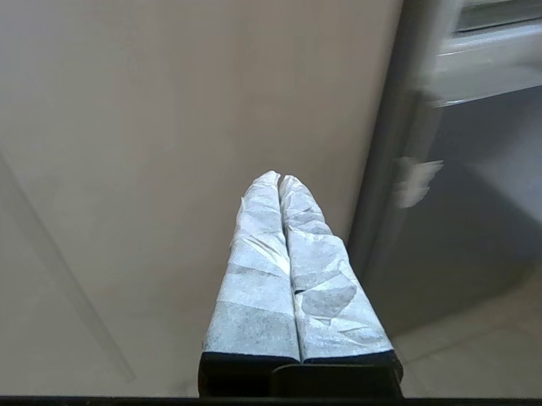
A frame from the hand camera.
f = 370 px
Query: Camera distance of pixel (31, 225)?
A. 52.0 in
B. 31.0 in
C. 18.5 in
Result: C
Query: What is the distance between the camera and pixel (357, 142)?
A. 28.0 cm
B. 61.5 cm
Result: B
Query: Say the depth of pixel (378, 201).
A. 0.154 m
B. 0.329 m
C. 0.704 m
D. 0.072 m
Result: C
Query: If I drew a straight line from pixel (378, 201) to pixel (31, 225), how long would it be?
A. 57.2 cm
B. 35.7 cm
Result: A
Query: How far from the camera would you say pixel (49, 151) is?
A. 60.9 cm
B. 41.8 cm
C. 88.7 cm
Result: B
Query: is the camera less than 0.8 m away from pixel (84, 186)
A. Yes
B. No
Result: A
